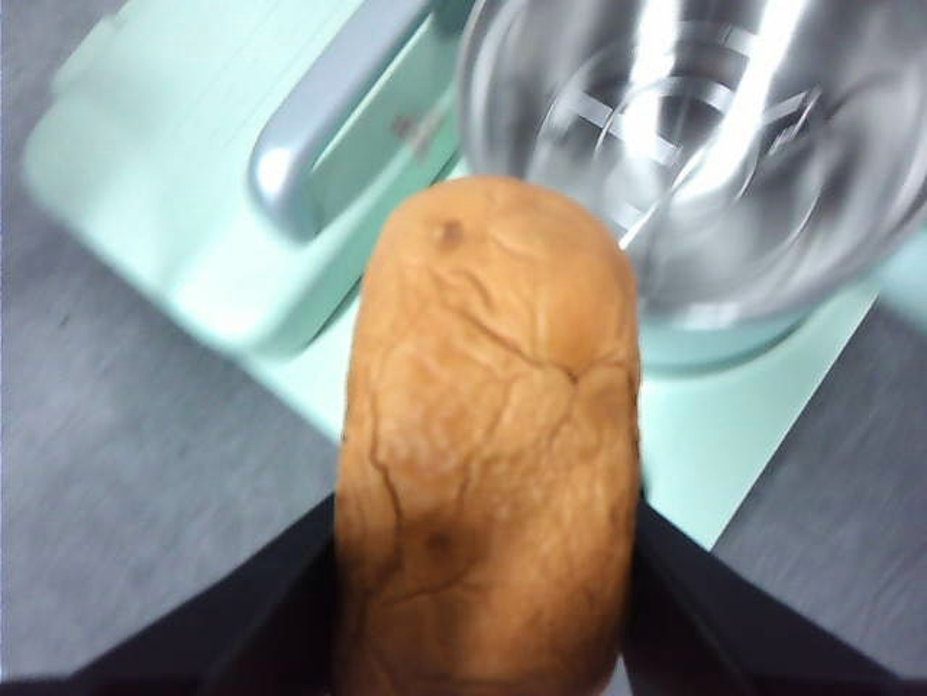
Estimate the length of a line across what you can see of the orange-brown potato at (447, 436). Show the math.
Actual span ≈ 4.1 cm
Endpoints: (344, 435), (636, 440)
Span in pixels = sqrt((636 - 344)^2 + (440 - 435)^2) = 292 px
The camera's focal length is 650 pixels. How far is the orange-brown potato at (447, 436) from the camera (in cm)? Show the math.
Depth = focal length * actual span / span in pixels = 650 * 4.1 / 292 = 9.1 cm
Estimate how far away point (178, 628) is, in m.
0.07
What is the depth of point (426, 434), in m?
0.09
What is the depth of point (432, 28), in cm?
27.2
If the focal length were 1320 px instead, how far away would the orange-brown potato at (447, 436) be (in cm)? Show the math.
Depth = focal length * actual span / span in pixels = 1320 * 4.1 / 292 = 18.5 cm
